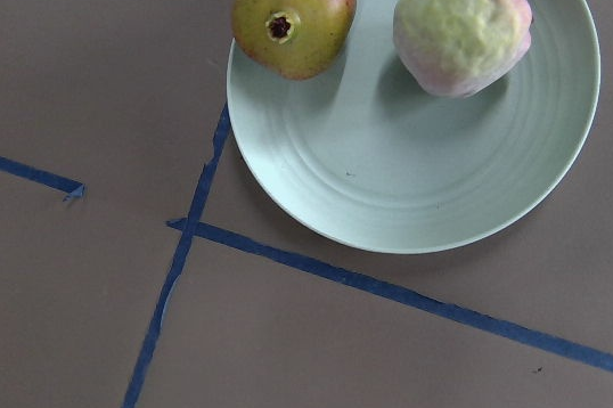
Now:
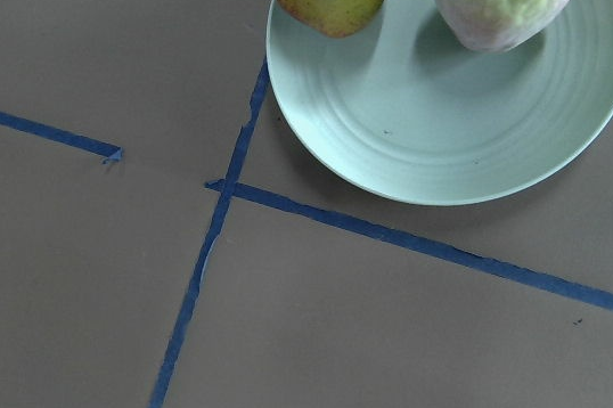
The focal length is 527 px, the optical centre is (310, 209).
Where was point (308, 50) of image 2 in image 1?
[270, 90]
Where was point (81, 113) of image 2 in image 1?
[43, 147]
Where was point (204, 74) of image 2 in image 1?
[167, 110]
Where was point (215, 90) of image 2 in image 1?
[178, 127]
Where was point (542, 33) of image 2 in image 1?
[505, 77]
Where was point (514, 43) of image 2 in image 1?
[473, 91]
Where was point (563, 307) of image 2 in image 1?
[523, 354]
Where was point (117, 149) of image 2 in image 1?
[79, 186]
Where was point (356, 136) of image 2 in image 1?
[318, 178]
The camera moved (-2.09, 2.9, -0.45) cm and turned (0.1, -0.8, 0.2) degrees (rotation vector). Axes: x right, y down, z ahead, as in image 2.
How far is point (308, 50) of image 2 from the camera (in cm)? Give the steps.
Same point in image 1: (270, 90)
Lens distortion: small
With the camera's turn undone = (270, 90) rotated by (-0.1, 0.8, -0.2) degrees = (277, 91)
Shift in y = 91 - 50 = 41 px
Pixels from centre = 91 - 209 = -118 px
Depth = (focal length * move down - pixels from centre * move ahead) / shift = (527 * 2.9 - (-118) * (-0.45)) / 41 = (1528.3 - 53.1) / 41 = 1475.2 / 41 = 36.0 cm
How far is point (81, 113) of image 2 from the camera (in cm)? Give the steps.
Same point in image 1: (43, 147)
Lens distortion: small
With the camera's turn undone = (43, 147) rotated by (-0.1, 0.8, -0.2) degrees = (52, 149)
Shift in y = 149 - 113 = 36 px
Pixels from centre = 149 - 209 = -60 px
Depth = (focal length * move down - pixels from centre * move ahead) / shift = (527 * 2.9 - (-60) * (-0.45)) / 36 = (1528.3 - 27) / 36 = 1501.3 / 36 = 41.7 cm
